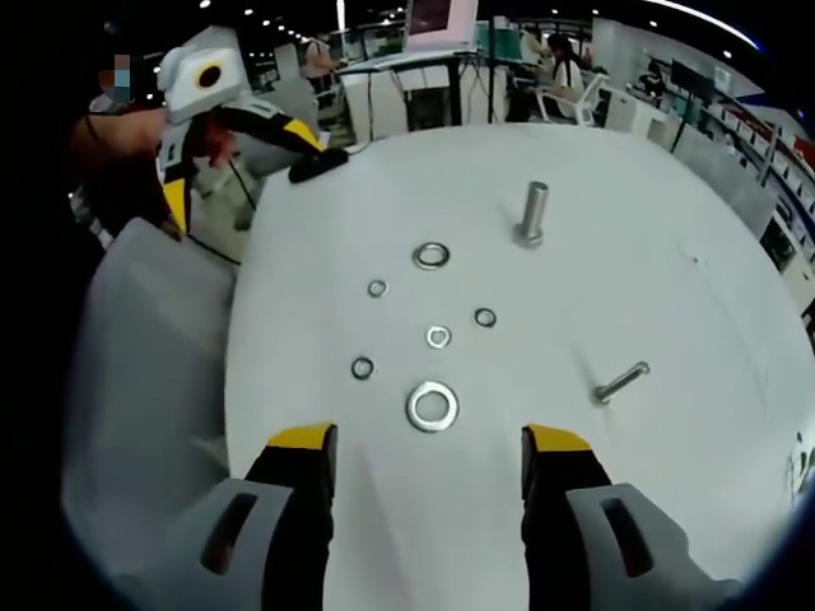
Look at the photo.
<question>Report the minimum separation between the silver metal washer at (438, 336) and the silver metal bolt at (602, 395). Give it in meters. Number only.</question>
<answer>0.120</answer>
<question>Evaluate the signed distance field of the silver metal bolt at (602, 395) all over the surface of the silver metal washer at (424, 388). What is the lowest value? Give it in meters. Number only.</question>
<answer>0.105</answer>
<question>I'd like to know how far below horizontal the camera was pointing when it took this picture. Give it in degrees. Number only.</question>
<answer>54</answer>
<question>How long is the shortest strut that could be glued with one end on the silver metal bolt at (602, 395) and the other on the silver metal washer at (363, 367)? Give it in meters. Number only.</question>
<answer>0.167</answer>
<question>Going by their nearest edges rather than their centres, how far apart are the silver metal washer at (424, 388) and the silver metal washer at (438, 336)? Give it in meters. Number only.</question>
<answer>0.028</answer>
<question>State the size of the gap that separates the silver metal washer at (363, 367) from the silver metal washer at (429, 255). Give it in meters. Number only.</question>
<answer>0.098</answer>
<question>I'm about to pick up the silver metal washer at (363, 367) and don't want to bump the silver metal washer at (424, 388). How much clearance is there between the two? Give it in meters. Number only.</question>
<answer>0.033</answer>
